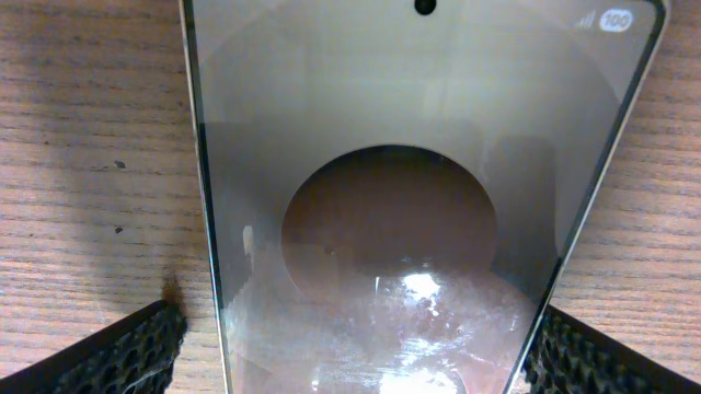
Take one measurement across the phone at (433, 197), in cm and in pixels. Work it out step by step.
Real size ≈ 8.7 cm
Edges: (203, 197), (593, 197)
Size in pixels = 593 - 203 = 390 px
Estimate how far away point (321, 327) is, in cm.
9.2
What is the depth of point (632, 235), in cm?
8.7
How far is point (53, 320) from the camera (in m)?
0.097
